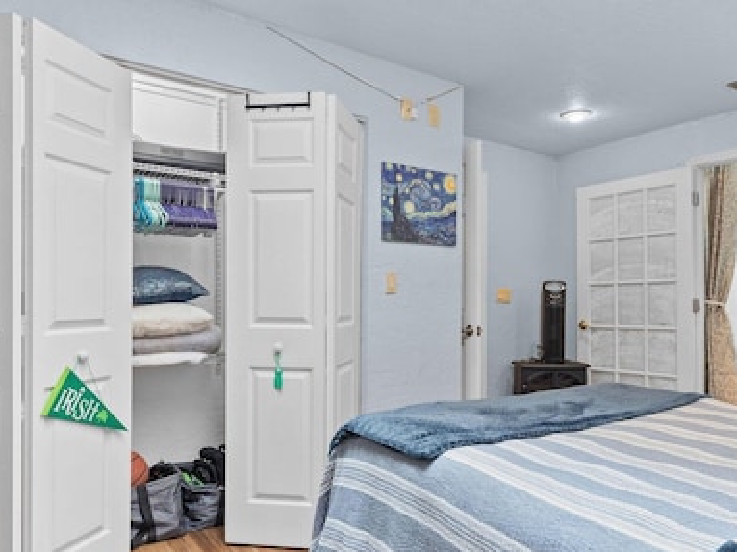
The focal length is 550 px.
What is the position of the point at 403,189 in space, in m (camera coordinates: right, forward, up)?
(0.21, 3.29, 0.50)

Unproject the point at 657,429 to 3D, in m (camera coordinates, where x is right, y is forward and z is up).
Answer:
(0.91, 1.65, -0.48)

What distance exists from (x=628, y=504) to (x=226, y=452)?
204cm

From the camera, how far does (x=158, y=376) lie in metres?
2.89

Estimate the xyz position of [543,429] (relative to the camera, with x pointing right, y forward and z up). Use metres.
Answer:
(0.53, 1.60, -0.46)

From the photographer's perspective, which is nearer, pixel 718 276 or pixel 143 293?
pixel 143 293

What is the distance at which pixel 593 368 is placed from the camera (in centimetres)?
461

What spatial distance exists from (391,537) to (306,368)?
1.24m

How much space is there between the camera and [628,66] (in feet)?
10.7

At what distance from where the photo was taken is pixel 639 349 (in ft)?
14.0

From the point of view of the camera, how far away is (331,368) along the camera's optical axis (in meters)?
2.57

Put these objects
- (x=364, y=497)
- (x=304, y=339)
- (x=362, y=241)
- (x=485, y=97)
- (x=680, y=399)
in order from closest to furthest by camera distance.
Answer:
(x=364, y=497)
(x=680, y=399)
(x=304, y=339)
(x=362, y=241)
(x=485, y=97)

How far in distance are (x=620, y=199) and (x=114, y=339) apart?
389 cm

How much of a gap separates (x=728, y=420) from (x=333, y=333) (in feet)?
5.30

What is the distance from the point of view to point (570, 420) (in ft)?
5.57

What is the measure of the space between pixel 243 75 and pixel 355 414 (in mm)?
1796

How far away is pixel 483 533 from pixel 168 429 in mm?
2216

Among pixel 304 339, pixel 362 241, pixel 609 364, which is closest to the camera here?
pixel 304 339

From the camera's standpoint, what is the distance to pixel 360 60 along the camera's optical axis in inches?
126

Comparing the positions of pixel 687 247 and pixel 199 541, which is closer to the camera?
pixel 199 541

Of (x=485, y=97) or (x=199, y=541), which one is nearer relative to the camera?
(x=199, y=541)

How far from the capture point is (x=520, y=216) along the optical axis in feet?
16.3

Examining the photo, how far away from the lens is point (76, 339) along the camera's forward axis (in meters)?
2.10
